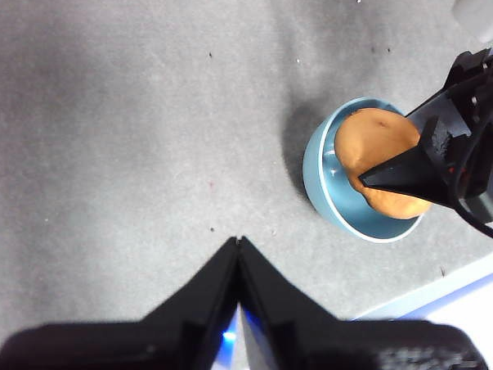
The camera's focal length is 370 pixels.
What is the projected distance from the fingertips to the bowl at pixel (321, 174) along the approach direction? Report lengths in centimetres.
About 16.1 cm

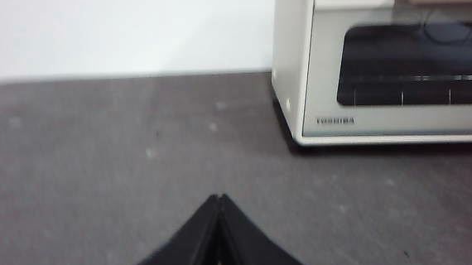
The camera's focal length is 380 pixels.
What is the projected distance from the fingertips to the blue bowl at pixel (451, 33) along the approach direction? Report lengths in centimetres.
About 27.0 cm

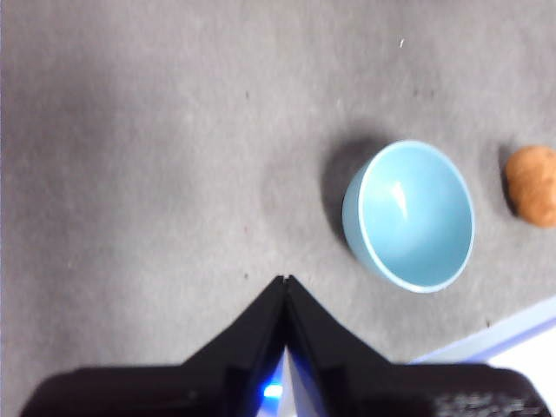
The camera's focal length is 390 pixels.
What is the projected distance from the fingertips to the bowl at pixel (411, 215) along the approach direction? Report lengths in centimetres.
About 24.3 cm

